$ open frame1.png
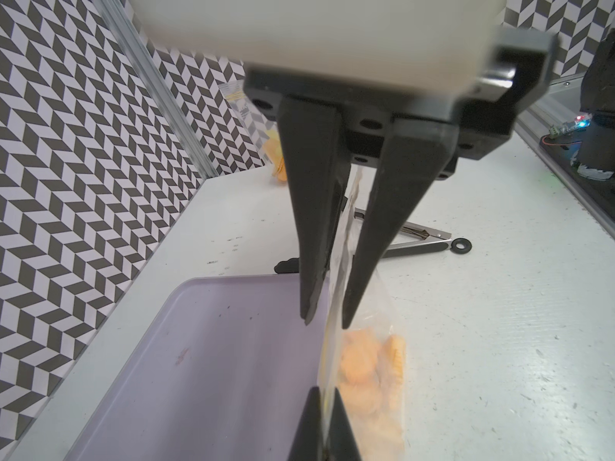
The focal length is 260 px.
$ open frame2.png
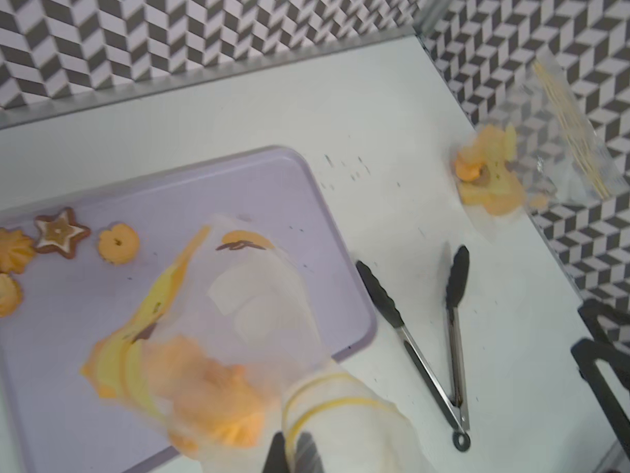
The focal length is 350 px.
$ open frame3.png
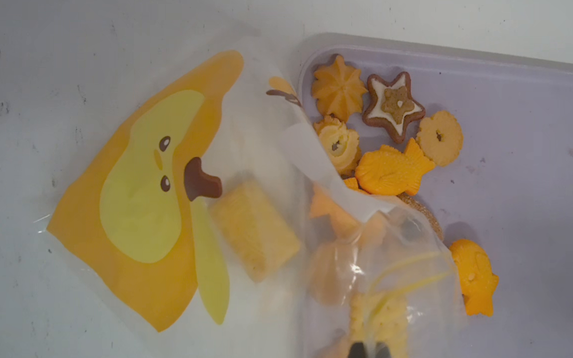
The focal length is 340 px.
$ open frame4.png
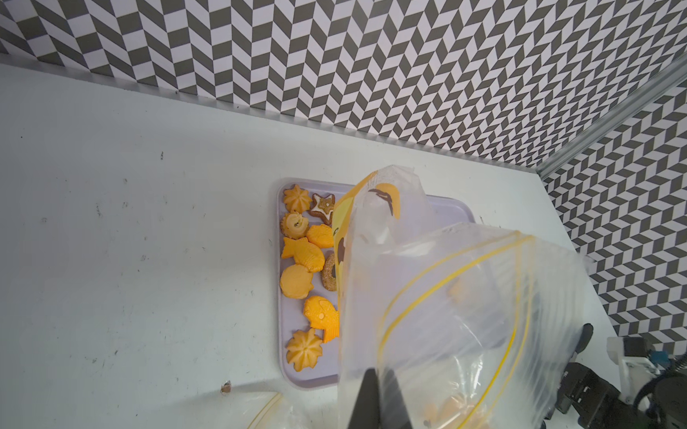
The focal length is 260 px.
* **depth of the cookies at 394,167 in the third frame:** 241 millimeters.
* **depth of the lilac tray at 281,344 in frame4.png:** 316 millimeters.
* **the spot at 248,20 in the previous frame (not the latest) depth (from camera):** 256 millimeters.
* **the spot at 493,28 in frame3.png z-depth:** 285 millimeters.
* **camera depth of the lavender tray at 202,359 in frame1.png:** 311 millimeters.
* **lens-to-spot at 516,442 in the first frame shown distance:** 181 millimeters.
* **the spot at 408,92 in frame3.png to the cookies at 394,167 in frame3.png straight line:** 60 millimeters.
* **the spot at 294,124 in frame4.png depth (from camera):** 501 millimeters.
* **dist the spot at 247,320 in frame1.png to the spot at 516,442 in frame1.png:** 279 millimeters.
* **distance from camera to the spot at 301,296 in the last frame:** 348 millimeters.
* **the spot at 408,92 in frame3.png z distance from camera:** 252 millimeters.
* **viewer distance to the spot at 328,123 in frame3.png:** 242 millimeters.
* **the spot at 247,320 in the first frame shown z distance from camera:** 331 millimeters.
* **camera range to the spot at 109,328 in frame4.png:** 279 millimeters.
